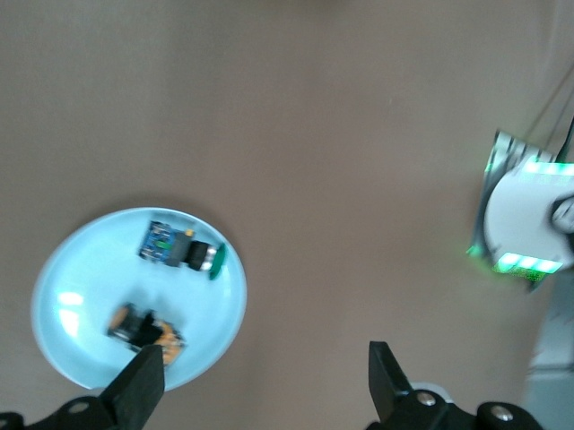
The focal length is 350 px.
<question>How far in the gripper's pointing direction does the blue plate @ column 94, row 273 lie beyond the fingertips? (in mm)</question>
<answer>Only counting the approach direction, the blue plate @ column 94, row 273 is forward of the fingertip plane by 157 mm.</answer>
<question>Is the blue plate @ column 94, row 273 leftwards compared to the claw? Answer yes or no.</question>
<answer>yes</answer>
